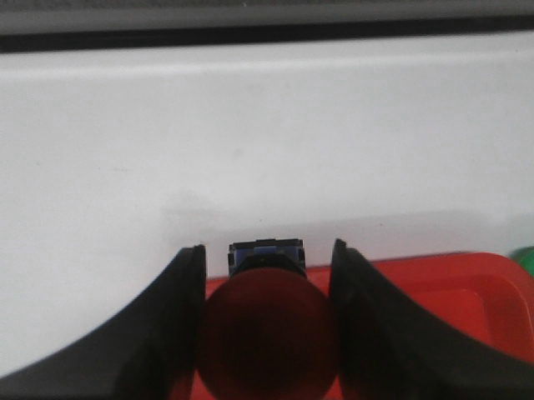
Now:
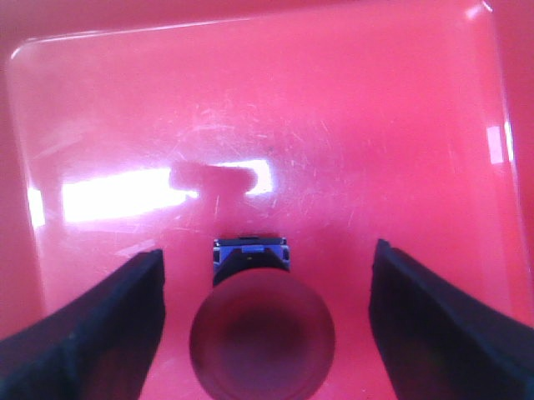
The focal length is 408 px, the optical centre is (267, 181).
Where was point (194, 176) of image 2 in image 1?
out of view
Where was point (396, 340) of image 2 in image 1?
on the gripper
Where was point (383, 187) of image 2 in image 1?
out of view
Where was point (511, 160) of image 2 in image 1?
out of view
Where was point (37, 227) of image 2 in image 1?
out of view
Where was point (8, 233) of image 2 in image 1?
out of view
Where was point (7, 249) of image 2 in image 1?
out of view
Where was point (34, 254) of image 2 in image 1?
out of view
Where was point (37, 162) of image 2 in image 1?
out of view
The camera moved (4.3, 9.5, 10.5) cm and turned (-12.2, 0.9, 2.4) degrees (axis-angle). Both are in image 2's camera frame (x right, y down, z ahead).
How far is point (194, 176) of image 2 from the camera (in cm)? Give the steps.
Match in image 1: out of view, so can't triangulate
Depth by eye ≈ 17.9 cm
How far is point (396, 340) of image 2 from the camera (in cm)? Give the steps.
Match in image 1: it moves with the camera, so can't triangulate
Depth by eye ≈ 9.9 cm
